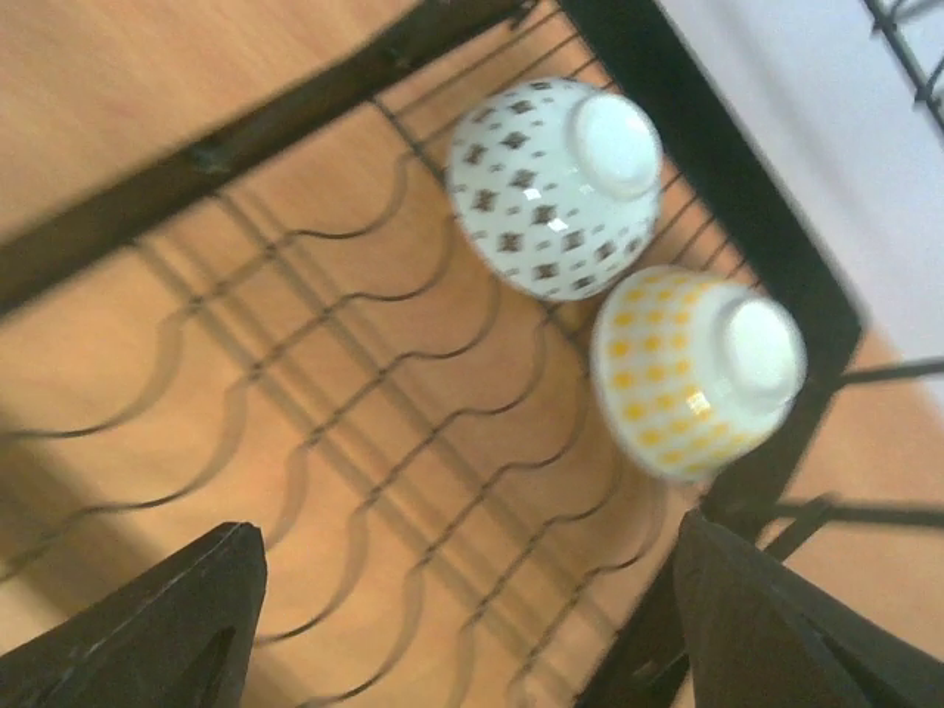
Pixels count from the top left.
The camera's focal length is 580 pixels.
Teleop here, how wide is the yellow sun-patterned bowl at [696, 357] so I can set the jaws? No need to be exact. Roughly 4 in.
Judging from the image, how far is the yellow sun-patterned bowl at [696, 357] from the dish rack at [407, 409]? No need to be exact. Roughly 5 in.
